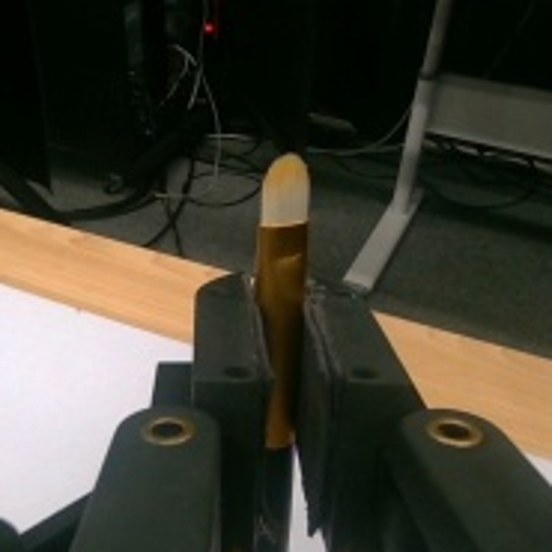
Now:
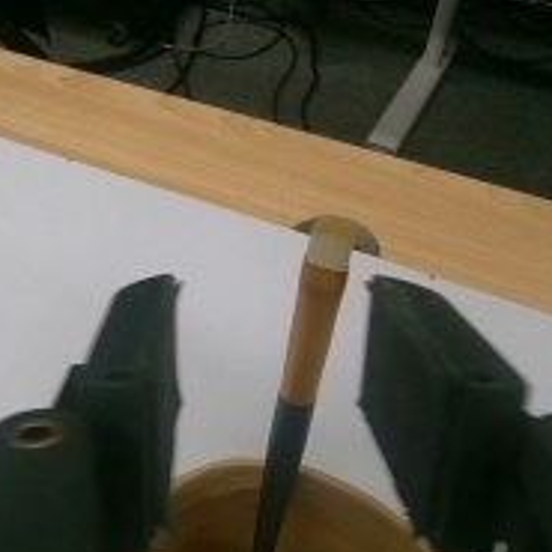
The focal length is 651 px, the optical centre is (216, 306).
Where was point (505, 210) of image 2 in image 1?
[444, 349]
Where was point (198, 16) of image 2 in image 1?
[187, 168]
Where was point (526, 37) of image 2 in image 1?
[484, 186]
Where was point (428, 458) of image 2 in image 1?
on the gripper
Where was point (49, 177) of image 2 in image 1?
[61, 324]
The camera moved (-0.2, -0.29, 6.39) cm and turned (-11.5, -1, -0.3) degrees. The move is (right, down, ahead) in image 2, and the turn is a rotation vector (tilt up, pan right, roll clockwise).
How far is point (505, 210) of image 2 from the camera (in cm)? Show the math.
In image 1: (444, 349)
Lens distortion: small
Corrected for the turn = (444, 349) rotated by (11.5, 1, 0.3) degrees = (459, 219)
Parallax in x = 459 - 505 = -46 px
Pixels from centre = 459 - 216 = 243 px
Depth = (focal length · move right - pixels from centre · move ahead) / parallax = (651 · (-0.2) - 243 · 6.39) / (-46) = (-130.2 - 1552.77) / (-46) = -1682.97 / (-46) = 36.6 cm
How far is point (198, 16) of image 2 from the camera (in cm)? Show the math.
In image 1: (187, 168)
Lens distortion: small
Corrected for the turn = (187, 168) rotated by (11.5, 1, 0.3) degrees = (198, 23)
Parallax in y = 23 - 16 = 7 px, too small to triangulate
Estimated depth ≈ 179.6 cm
